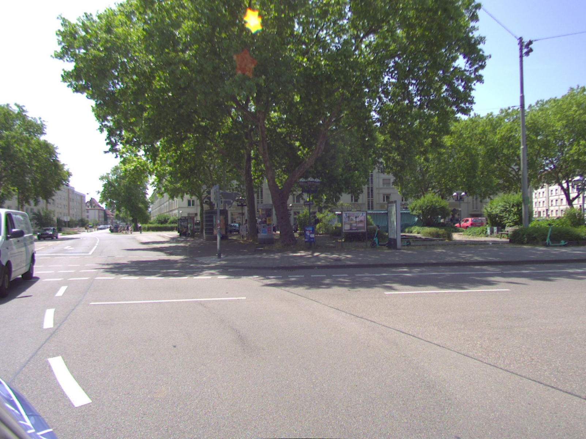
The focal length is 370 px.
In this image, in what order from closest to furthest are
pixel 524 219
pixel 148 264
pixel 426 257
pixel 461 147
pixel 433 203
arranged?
pixel 426 257
pixel 148 264
pixel 524 219
pixel 433 203
pixel 461 147

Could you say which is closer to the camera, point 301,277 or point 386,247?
point 301,277

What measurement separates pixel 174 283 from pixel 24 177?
2164 inches

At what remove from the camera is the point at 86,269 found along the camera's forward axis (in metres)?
14.4

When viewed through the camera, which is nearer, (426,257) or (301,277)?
(301,277)

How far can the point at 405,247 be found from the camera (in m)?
19.5

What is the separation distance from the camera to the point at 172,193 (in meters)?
49.7

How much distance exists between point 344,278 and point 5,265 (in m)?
8.44

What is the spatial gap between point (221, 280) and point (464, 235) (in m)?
29.9

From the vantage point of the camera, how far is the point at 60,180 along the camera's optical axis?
4952 centimetres

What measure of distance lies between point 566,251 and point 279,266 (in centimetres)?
1425

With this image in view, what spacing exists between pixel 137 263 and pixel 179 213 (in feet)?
208

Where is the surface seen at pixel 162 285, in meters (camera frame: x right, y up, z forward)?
(-3.50, -1.73, 9.94)

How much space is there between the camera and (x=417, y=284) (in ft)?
31.9

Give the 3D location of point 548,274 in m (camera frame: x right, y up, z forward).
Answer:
(8.18, -1.70, 11.44)

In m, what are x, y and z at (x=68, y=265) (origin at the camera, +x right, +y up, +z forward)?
(-9.75, -1.92, 16.24)

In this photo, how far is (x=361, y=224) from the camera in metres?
20.0

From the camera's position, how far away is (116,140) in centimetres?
2825

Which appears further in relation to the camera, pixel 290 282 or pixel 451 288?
pixel 290 282

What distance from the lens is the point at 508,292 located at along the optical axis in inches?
321

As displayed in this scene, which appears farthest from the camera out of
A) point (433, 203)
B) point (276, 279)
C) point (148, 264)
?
point (433, 203)

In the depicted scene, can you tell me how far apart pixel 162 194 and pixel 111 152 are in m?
19.9

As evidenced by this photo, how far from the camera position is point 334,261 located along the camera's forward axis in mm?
15423
